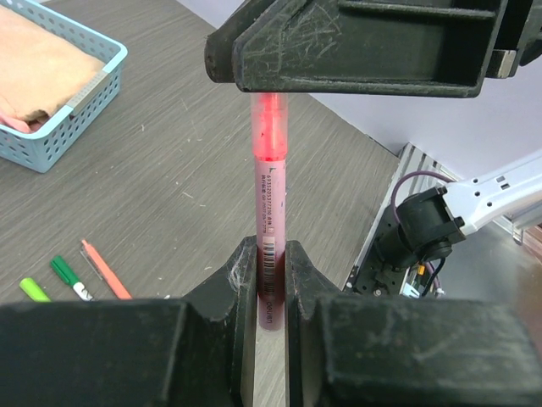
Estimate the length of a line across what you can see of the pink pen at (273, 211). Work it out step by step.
Real size ≈ 1.0 cm
Endpoints: (256, 211), (284, 211)
Apparent size = 284 - 256 = 28 px
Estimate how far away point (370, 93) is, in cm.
10.4
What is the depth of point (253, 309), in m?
0.117
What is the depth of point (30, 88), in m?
0.403
